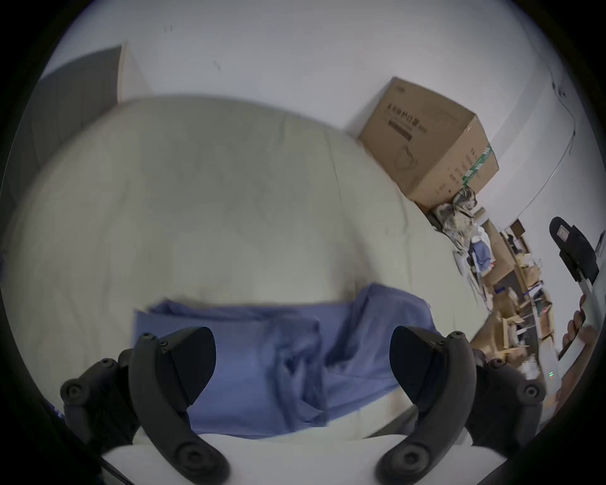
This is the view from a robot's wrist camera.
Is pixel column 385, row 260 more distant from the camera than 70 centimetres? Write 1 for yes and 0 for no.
0

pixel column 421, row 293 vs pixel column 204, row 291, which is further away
Pixel column 421, row 293

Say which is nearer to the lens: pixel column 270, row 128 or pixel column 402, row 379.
Pixel column 402, row 379

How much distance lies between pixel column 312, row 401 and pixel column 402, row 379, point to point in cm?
14.6 centimetres

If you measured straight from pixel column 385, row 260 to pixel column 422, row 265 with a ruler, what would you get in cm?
16.3 centimetres

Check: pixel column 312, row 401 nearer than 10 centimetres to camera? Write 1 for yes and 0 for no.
0

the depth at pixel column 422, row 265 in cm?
42.0 centimetres

